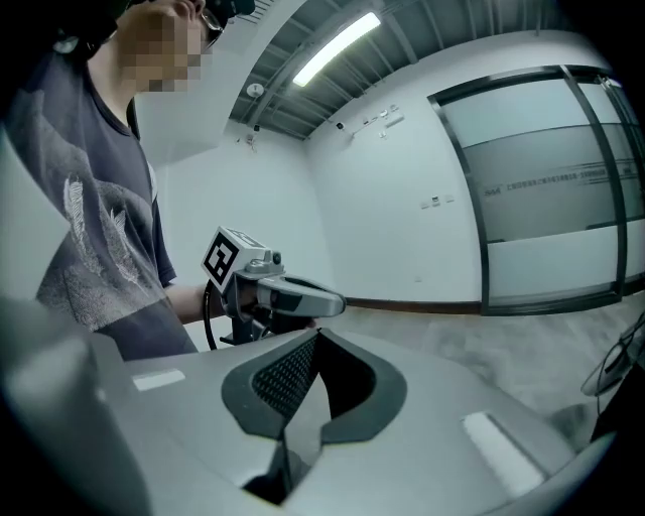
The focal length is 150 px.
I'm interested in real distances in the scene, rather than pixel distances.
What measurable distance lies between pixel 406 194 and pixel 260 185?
1.992m

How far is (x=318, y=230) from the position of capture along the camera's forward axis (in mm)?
2727

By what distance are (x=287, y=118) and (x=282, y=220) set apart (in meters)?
1.899

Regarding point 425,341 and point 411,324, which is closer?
point 425,341

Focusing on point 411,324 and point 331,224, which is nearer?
point 411,324

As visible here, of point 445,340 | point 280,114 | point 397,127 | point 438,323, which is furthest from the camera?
point 280,114

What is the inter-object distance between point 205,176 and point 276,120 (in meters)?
1.660

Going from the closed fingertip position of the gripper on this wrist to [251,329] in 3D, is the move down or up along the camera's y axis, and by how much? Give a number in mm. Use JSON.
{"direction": "down", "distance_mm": 52}

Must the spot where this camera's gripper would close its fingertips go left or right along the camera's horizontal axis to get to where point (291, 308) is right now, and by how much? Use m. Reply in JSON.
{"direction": "left", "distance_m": 0.026}

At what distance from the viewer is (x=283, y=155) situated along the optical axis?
2410mm

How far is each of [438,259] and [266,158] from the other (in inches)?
111.81

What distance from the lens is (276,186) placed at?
223.3cm

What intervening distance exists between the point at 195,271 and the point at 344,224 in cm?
214.5

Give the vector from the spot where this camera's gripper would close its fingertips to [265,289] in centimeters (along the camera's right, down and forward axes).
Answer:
(-5.7, -1.0, 6.1)

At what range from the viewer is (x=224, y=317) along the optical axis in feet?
4.915

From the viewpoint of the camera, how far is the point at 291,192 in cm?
242.3

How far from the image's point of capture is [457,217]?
130.9 cm

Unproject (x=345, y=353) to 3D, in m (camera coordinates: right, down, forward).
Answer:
(0.014, 0.059, 0.080)

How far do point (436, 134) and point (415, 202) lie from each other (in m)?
0.880

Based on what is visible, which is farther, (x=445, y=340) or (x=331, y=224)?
(x=331, y=224)

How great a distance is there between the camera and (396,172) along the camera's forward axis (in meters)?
1.711

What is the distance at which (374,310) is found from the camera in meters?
2.141

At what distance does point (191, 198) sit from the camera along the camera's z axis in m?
1.400

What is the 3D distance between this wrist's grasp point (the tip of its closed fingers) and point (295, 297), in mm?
61

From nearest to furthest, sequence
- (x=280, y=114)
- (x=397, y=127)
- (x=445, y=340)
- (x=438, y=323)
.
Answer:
(x=445, y=340)
(x=438, y=323)
(x=397, y=127)
(x=280, y=114)

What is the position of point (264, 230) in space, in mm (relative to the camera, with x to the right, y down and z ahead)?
(-769, -310, 2006)

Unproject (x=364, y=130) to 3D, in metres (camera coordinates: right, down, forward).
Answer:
(0.658, -1.848, 1.891)
